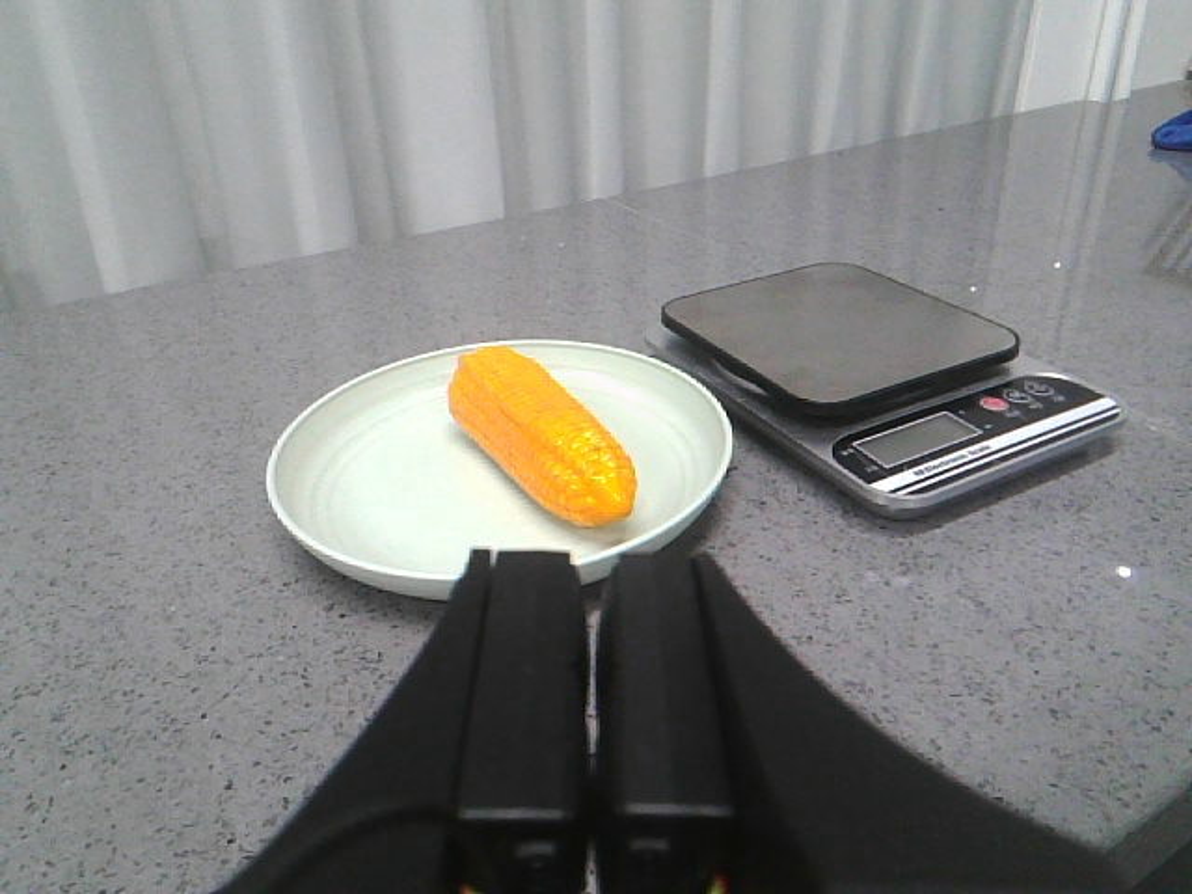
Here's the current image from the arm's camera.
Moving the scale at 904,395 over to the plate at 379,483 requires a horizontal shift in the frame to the left.
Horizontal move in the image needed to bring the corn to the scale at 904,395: right.
